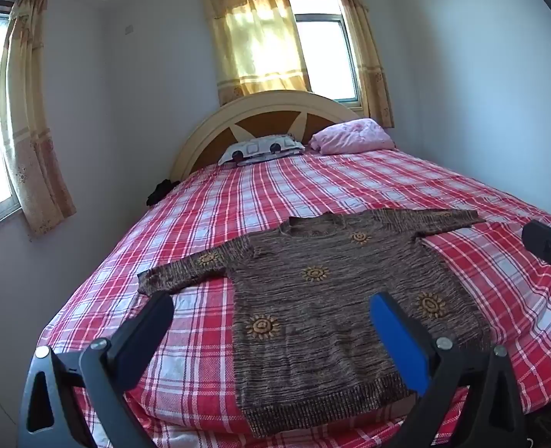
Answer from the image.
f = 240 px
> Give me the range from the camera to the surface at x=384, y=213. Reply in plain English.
Close to 59.2 cm.
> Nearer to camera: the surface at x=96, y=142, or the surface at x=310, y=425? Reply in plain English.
The surface at x=310, y=425, I think.
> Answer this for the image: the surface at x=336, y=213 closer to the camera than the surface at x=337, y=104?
yes
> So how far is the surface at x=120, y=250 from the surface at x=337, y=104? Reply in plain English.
roughly 185.3 cm
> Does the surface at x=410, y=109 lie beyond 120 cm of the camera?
yes
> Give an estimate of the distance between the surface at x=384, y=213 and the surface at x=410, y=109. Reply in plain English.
Estimated: 195.9 cm.
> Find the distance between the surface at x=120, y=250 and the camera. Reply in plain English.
I'd say 69.8 cm.
